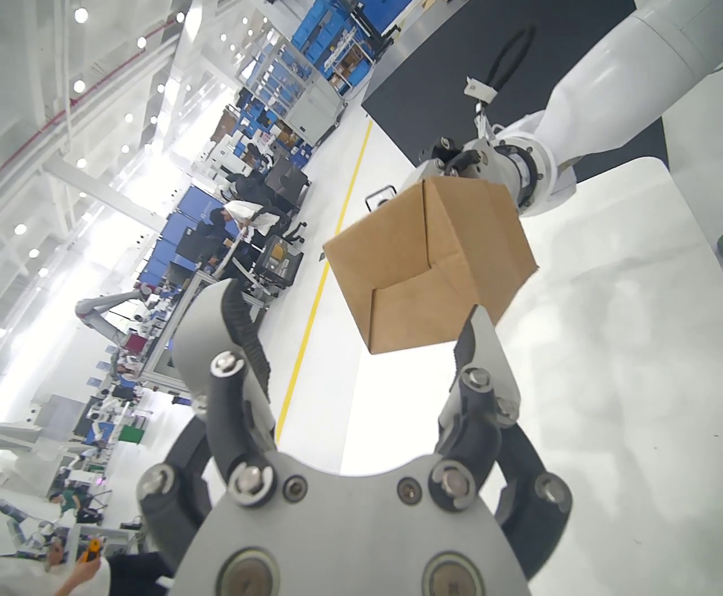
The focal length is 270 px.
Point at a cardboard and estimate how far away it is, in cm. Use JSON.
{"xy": [448, 247], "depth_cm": 13.2}
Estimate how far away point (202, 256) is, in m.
2.96
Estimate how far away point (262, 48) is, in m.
4.67
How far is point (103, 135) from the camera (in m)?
5.03
